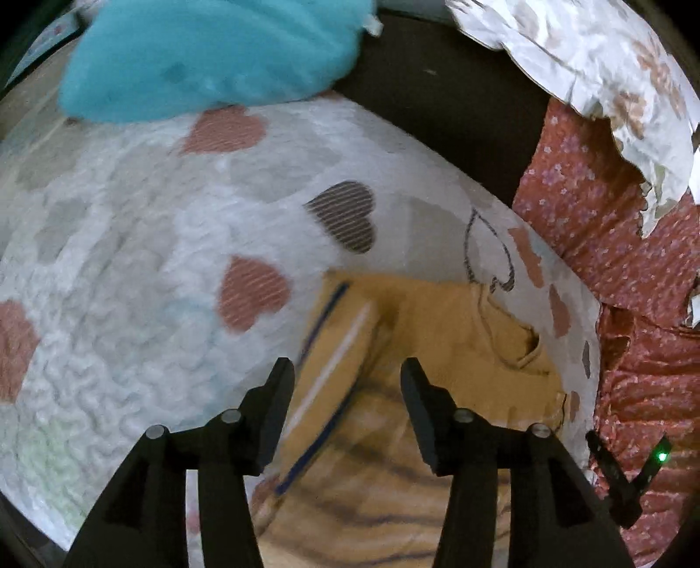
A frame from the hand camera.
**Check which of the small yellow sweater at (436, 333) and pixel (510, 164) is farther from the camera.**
pixel (510, 164)

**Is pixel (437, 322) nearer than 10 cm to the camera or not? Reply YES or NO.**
NO

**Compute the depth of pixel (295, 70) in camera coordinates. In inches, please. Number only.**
8.2

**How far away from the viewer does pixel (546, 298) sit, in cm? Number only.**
36.4

